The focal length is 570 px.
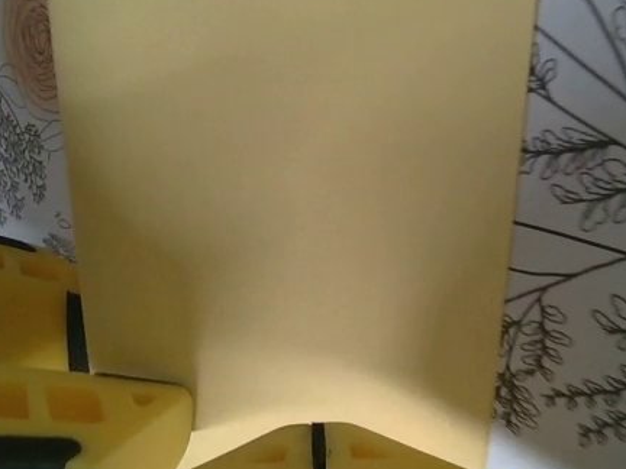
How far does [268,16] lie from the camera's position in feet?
0.323

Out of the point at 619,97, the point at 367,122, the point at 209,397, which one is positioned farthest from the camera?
the point at 209,397

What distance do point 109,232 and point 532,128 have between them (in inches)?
3.41

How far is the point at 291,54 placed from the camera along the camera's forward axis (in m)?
0.099

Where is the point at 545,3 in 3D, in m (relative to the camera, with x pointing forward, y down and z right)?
(0.079, -0.032, 0.033)

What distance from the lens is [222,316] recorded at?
0.117 meters

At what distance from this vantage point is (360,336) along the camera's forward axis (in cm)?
10.7

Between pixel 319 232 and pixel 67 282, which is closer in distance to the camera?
pixel 319 232

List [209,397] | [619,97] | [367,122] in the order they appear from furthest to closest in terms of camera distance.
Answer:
1. [209,397]
2. [367,122]
3. [619,97]

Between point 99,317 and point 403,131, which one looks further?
point 99,317

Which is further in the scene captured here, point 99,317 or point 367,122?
point 99,317

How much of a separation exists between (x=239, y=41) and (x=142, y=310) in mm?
61

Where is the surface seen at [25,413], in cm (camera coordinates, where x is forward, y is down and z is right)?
(9.1, 2.9, -4.7)

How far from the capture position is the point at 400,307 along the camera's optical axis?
0.102 meters

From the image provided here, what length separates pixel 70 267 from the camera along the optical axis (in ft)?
0.486

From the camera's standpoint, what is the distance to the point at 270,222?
108mm

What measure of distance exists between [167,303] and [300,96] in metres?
0.053

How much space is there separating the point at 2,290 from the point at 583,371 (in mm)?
121

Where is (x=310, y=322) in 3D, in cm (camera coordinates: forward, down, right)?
(11.0, 1.7, 0.0)

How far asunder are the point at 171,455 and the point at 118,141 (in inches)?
2.56

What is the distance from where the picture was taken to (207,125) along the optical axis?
107mm

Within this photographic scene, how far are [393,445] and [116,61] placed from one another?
8.5 cm

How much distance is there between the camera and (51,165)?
15.7 centimetres
